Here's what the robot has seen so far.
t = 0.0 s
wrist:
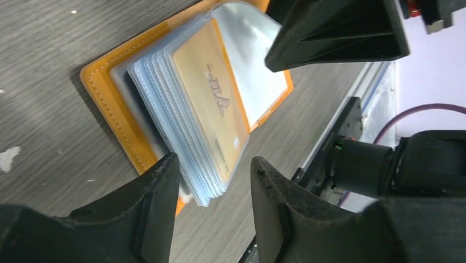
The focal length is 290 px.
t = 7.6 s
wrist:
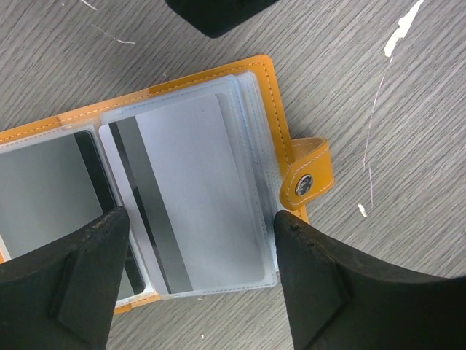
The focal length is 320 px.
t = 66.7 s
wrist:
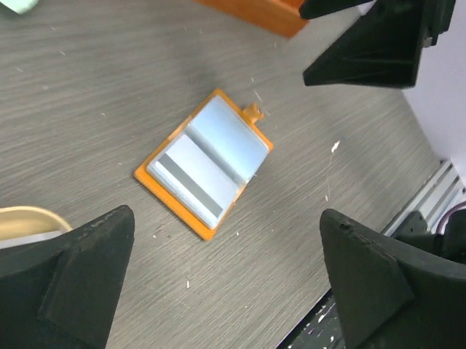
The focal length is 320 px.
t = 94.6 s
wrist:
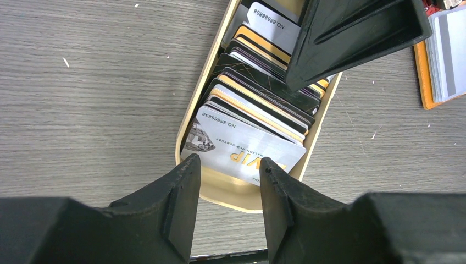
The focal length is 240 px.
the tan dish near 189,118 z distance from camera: 16.6 cm
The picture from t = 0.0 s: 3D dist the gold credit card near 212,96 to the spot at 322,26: 7.0 cm
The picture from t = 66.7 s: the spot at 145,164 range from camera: 31.5 cm
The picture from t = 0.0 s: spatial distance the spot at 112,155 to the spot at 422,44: 57.5 cm
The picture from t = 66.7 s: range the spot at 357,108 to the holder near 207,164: 33.3 cm
